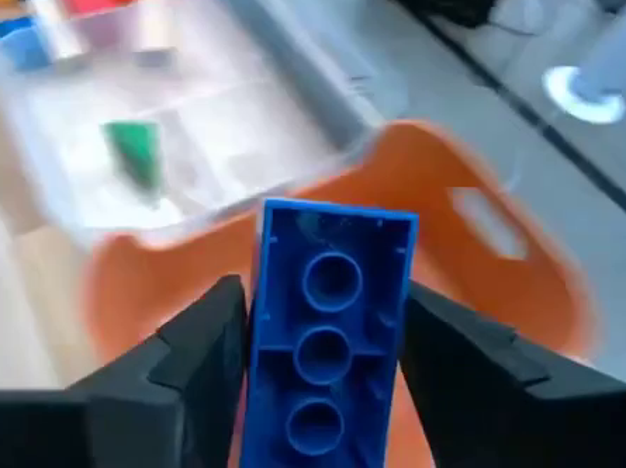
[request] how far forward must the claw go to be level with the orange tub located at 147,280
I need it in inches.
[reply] Roughly 4.1 in.
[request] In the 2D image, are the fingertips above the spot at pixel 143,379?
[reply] Yes.
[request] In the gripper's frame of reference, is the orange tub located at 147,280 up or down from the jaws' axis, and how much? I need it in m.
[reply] The TCP, moving up or down in the end effector's frame to center on the orange tub located at 147,280, needs to go 0.053 m down.
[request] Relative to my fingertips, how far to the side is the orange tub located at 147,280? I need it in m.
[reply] For the orange tub located at 147,280: 0.076 m to the left.
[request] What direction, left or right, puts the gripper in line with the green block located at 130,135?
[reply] Left, I think.
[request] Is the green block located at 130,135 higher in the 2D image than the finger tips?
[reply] Yes.
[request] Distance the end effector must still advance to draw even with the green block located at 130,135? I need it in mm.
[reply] 180 mm in the pointing direction.
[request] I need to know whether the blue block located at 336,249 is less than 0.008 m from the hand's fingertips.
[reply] No.
